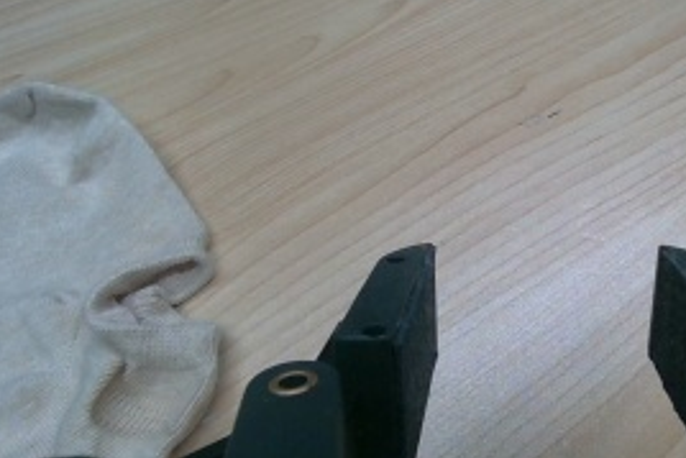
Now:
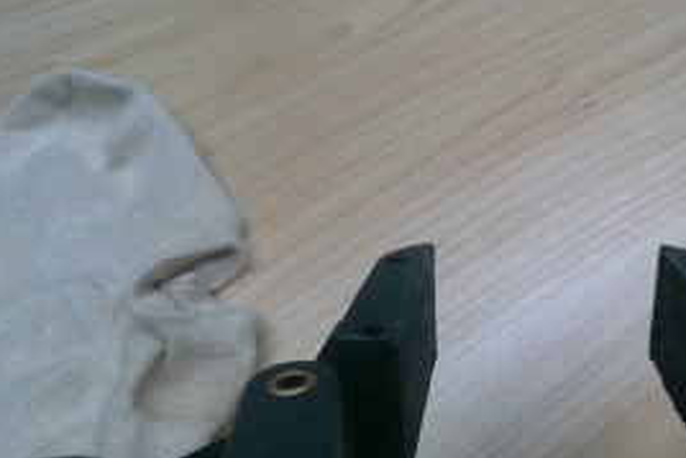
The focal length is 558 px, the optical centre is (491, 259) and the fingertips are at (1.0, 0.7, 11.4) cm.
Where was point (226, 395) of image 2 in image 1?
[185, 408]
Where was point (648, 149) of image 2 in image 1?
[612, 157]
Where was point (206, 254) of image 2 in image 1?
[169, 267]
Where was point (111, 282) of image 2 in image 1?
[71, 296]
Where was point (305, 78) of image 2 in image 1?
[274, 89]
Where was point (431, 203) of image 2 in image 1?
[397, 212]
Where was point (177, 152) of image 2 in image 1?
[142, 164]
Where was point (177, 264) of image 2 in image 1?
[140, 277]
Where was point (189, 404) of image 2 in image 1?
[149, 418]
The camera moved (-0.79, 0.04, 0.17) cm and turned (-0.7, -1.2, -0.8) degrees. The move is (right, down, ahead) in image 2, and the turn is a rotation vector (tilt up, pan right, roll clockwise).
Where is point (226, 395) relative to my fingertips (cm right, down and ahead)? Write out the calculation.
Match in image 1: (185, 408)
Lens distortion: small
With the camera's turn undone = (185, 408) rotated by (0.7, 1.2, 0.8) degrees = (199, 395)
Parallax in x = 199 - 226 = -27 px
Pixels from centre = 199 - 491 = -292 px
Depth = (focal length * move right - pixels from centre * move ahead) / parallax = (558 * (-0.79) - (-292) * 0.17) / (-27) = (-440.82 - (-49.64)) / (-27) = -391.18 / (-27) = 14.5 cm
Right of the camera = (x - centre x) * depth / focal length = (226 - 491) * 14.5 / 558 = -6.9 cm
Down from the camera = (y - centre y) * depth / focal length = (395 - 259) * 14.5 / 558 = 3.5 cm
From the fingertips = (right, down, depth) - fingertips = (-6.9, 3.5, 14.5) - (1.0, 0.7, 11.4) = (-7.9, 2.8, 3.1) cm
Between the fingers? no
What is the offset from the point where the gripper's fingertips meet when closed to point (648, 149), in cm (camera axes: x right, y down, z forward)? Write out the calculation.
Match in image 1: (612, 157)
Lens distortion: small
With the camera's turn undone = (612, 157) rotated by (0.7, 1.2, 0.8) degrees = (626, 151)
Parallax in x = 626 - 648 = -22 px
Pixels from centre = 626 - 491 = 135 px
Depth = (focal length * move right - pixels from centre * move ahead) / parallax = (558 * (-0.79) - 135 * 0.17) / (-22) = (-440.82 - 22.95) / (-22) = -463.77 / (-22) = 21.1 cm
Right of the camera = (x - centre x) * depth / focal length = (648 - 491) * 21.1 / 558 = 5.9 cm
Down from the camera = (y - centre y) * depth / focal length = (149 - 259) * 21.1 / 558 = -4.2 cm
From the fingertips = (right, down, depth) - fingertips = (5.9, -4.2, 21.1) - (1.0, 0.7, 11.4) = (4.9, -4.9, 9.7) cm
Between the fingers? no
